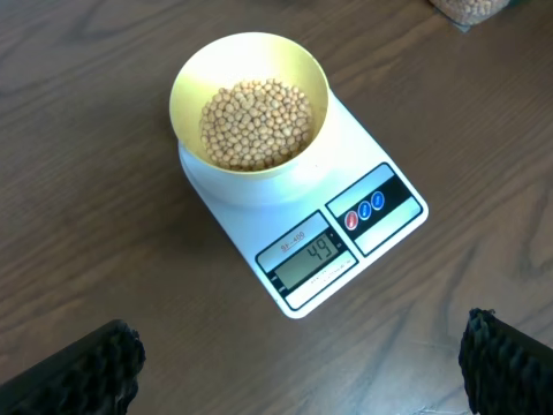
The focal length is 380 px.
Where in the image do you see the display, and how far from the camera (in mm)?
[310,250], 308 mm

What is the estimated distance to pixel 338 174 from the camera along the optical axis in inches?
12.66

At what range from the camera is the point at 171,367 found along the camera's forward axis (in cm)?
30.7

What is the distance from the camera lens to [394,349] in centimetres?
29.7

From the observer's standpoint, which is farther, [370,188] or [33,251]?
[33,251]

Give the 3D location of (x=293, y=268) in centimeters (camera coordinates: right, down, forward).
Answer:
(1.4, 4.9, 30.6)

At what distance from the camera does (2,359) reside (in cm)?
31.8

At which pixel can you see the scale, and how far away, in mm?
(349,164), 324 mm

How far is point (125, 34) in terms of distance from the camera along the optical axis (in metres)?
0.410

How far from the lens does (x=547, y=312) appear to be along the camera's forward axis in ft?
0.968

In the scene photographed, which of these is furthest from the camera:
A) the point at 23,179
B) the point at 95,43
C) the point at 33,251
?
the point at 95,43

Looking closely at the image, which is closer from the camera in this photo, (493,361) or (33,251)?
(493,361)

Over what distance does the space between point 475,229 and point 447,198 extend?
0.036 metres

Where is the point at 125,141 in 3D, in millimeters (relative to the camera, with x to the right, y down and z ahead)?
(-146, -64, 371)

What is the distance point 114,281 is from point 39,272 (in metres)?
0.068

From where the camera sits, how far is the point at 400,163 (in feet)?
1.127

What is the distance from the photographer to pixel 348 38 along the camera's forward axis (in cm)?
38.9

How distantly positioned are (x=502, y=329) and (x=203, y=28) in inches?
16.28

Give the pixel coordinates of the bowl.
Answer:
(189, 81)

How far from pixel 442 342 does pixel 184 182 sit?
0.264 meters
